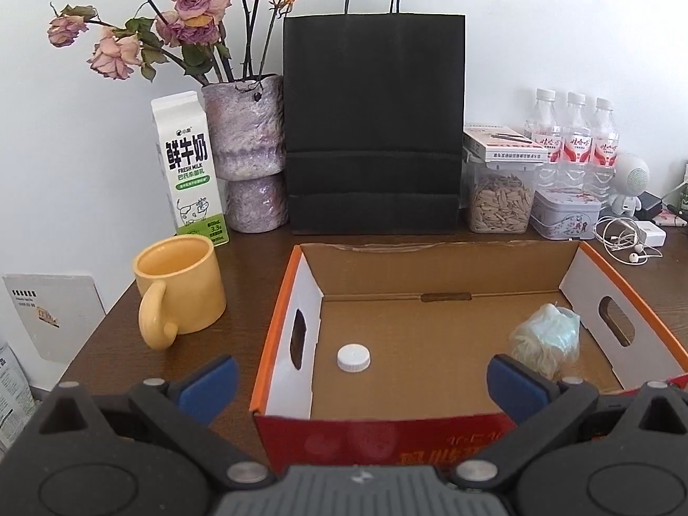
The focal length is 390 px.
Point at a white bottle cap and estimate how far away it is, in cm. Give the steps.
Position in the image: (354, 357)
Edge pixels: (336, 358), (371, 358)
Apparent span = 371 − 336 = 35 px
Physical span ≈ 3.1 cm
Depth = focal length × physical span ÷ apparent span = 390 × 3.1 ÷ 35 = 34.5 cm
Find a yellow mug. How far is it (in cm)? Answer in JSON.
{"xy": [180, 287], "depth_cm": 36.1}
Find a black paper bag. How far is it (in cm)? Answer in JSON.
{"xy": [374, 121], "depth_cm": 52.4}
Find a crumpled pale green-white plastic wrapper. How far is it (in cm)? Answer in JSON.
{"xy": [549, 336], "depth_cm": 29.4}
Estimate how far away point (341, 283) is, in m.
0.43
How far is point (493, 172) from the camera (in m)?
0.55
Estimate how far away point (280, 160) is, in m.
0.56
